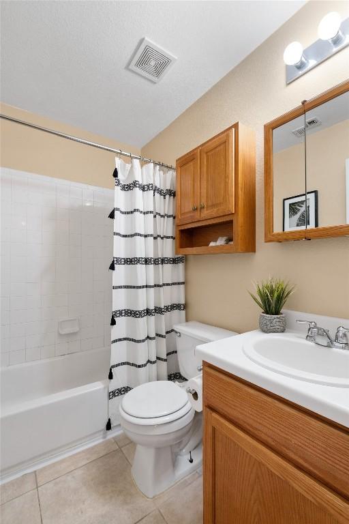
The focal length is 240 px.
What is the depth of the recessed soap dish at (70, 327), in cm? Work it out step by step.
Opposite edges: (57, 327), (79, 327)
Real size ≈ 19.2 cm
Apparent size = 79 − 57 = 22 px
Distance from the camera = focal length × real size / apparent size = 240 × 19.2 / 22 = 209.5 cm
